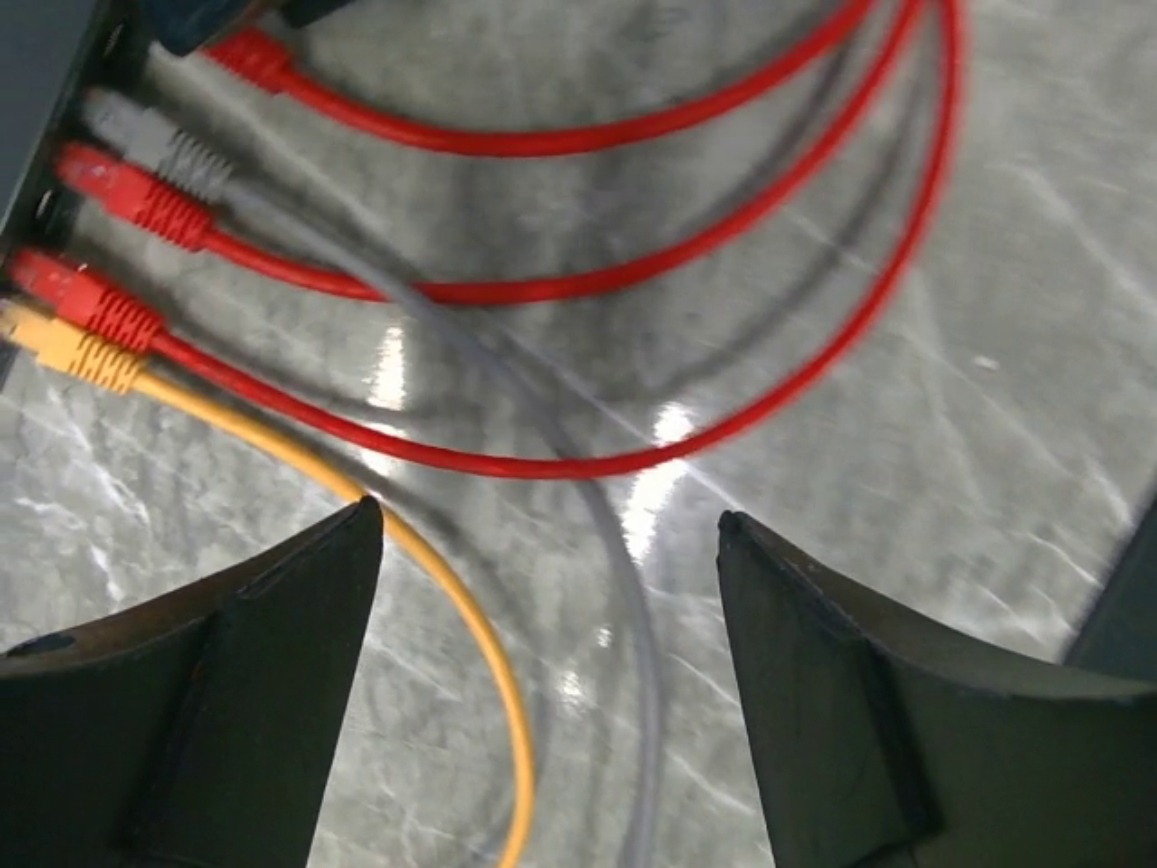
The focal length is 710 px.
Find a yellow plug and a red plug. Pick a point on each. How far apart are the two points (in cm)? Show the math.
Yellow plug: pixel (65, 348), depth ≈ 17.9 cm
Red plug: pixel (131, 194), depth ≈ 17.0 cm
Gap in the image plane ≈ 4.3 cm
Depth gap = 17.9 - 17.0 = 0.9 cm
Straight-line distance = √(gap in the image plane² + depth gap²) = √(4.3² + 0.9²) = 4.4 cm
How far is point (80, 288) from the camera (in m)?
0.18
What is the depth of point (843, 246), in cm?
20.1
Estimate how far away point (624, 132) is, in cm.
18.4
